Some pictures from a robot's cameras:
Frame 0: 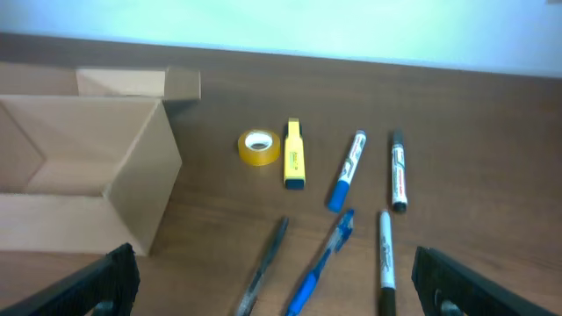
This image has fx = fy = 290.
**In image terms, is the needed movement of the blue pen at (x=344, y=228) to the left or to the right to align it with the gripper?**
left

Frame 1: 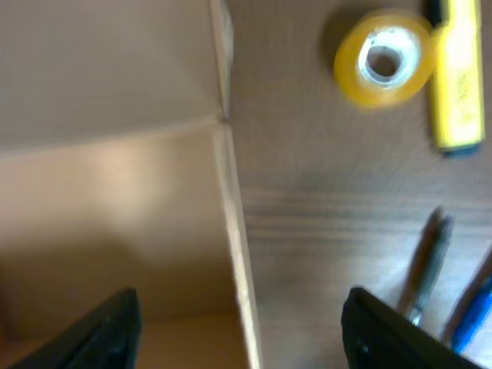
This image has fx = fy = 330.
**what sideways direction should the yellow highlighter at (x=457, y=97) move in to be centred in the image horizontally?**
left

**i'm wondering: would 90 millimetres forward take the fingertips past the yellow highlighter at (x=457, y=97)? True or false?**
False

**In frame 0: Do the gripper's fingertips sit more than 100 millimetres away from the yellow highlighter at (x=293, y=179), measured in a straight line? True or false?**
True

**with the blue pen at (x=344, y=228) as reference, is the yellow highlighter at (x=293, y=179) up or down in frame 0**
up

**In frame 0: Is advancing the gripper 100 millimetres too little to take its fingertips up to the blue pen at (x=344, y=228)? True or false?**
True

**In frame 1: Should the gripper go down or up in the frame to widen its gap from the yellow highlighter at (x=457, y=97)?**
down

